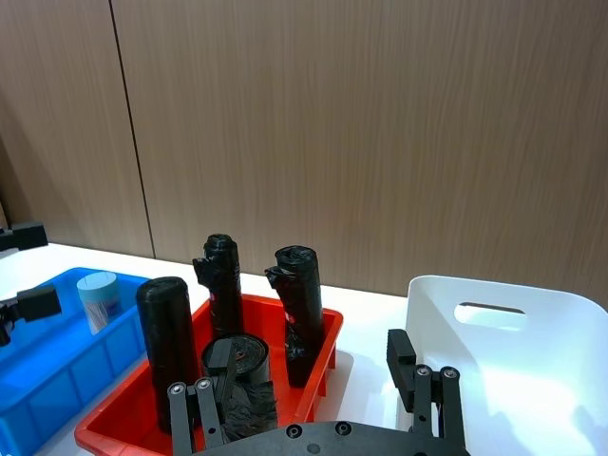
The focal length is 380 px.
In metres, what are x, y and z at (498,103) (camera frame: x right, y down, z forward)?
(0.250, -0.160, 0.474)

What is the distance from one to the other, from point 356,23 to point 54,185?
66.5 cm

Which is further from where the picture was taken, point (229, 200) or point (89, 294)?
point (229, 200)

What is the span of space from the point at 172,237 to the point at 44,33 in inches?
16.27

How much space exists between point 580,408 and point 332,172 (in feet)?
1.351

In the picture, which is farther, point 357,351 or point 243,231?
point 243,231

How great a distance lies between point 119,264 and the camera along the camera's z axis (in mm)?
735

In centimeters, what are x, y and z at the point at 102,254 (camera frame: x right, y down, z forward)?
(-41.7, 5.4, 77.5)

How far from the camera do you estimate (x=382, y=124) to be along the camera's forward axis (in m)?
0.531

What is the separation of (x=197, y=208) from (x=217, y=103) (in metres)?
0.192

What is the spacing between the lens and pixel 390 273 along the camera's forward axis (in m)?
0.609

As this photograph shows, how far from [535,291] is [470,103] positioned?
9.74 inches

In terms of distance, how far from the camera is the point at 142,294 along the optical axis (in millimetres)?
326

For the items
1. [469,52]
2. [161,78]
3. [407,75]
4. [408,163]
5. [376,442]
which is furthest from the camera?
[161,78]

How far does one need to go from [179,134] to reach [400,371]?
1.962 ft

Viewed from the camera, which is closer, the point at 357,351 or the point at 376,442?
the point at 376,442

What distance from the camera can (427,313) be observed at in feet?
1.477

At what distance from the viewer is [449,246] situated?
562 mm

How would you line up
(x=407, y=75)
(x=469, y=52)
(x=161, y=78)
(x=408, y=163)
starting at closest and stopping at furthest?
(x=469, y=52), (x=407, y=75), (x=408, y=163), (x=161, y=78)

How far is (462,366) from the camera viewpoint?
0.453 meters

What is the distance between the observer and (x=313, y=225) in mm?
622

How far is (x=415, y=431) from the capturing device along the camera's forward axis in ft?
0.379

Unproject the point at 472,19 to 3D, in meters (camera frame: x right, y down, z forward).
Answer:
(0.207, -0.255, 0.451)
